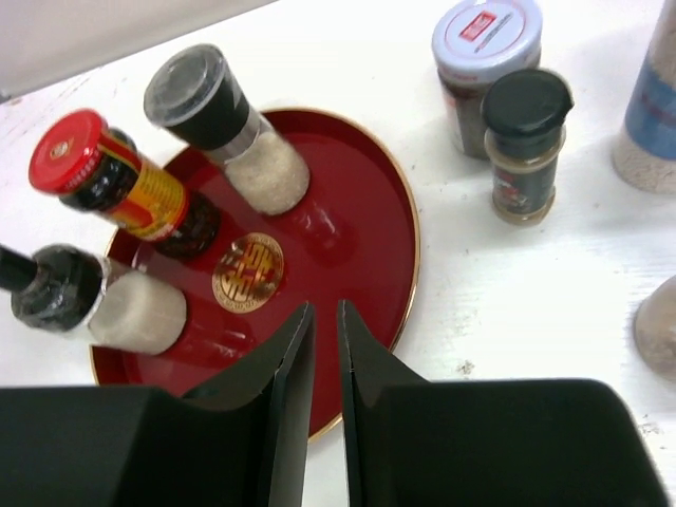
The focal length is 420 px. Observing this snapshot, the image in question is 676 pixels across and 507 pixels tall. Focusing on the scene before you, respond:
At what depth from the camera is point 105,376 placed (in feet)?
1.124

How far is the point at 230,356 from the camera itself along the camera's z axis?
1.074 feet

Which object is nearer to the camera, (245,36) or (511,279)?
(511,279)

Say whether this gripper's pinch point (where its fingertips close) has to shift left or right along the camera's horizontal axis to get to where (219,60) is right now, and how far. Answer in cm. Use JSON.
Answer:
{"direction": "left", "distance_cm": 6.9}

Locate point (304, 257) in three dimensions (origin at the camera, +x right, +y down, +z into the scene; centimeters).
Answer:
(-2.8, 0.0, 33.6)

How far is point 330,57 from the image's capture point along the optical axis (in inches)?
16.47

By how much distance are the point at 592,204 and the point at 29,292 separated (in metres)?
0.368

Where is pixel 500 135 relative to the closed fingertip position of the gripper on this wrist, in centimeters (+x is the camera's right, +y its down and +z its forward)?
(8.4, -7.9, 5.6)

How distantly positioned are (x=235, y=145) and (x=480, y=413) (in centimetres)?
28.1

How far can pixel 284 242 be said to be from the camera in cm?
34.8

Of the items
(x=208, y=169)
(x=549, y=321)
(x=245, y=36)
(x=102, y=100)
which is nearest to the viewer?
(x=549, y=321)

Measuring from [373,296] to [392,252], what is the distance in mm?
35

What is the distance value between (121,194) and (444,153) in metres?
0.242

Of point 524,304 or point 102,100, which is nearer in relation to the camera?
point 524,304

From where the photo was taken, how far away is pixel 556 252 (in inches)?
10.60

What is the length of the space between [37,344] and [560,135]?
1.629 feet

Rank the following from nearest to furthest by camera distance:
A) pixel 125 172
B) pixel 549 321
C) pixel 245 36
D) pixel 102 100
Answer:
pixel 549 321 → pixel 125 172 → pixel 245 36 → pixel 102 100

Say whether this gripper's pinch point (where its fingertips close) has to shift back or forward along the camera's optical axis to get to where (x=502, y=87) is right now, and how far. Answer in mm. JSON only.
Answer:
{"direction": "forward", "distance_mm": 59}

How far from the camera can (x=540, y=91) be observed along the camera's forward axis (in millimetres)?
200

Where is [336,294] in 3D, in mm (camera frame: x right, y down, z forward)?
(-3, 28, 312)

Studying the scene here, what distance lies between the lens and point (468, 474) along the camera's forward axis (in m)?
0.030

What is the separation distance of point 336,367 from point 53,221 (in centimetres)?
41.4

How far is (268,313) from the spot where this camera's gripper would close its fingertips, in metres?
0.188

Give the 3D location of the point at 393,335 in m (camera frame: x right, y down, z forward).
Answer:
(0.035, 0.052, 0.275)

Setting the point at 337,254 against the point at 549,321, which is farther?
the point at 337,254

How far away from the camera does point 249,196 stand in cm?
33.9

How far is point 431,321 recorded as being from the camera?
283 millimetres
